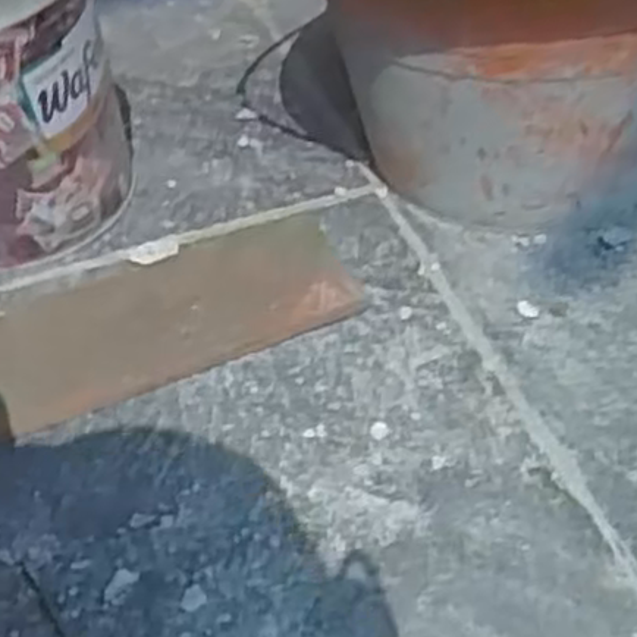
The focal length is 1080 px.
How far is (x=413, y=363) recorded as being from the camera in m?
0.582

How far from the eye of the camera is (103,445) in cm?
55.4

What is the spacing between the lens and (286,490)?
0.526 m

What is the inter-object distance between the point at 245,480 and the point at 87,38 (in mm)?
266

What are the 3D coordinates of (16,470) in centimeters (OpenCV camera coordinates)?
(-15.1, 7.6, 54.3)

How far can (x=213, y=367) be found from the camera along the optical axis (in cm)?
58.0

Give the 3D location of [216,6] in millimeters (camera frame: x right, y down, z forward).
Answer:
(-83, -253, 865)

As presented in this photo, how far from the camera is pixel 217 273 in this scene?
0.620 meters

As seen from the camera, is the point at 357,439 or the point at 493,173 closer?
the point at 357,439

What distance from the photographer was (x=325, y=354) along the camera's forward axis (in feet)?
1.935

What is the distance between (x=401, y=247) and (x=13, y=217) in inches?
9.02

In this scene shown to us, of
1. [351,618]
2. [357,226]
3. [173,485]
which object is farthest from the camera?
[357,226]

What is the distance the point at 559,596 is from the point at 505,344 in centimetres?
15.1

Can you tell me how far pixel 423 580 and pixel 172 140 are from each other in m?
0.369

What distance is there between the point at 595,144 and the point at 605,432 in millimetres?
160

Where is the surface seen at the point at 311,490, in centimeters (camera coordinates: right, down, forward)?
(-0.3, 8.3, 52.6)

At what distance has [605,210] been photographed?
0.654 meters

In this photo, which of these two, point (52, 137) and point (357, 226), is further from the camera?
point (357, 226)

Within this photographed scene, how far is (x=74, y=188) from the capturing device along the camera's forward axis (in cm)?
63.4

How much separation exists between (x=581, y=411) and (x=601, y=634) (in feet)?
0.399

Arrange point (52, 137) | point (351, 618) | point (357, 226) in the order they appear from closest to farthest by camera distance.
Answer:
point (351, 618), point (52, 137), point (357, 226)

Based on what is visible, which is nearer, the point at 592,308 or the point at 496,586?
the point at 496,586

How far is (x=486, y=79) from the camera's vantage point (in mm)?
552
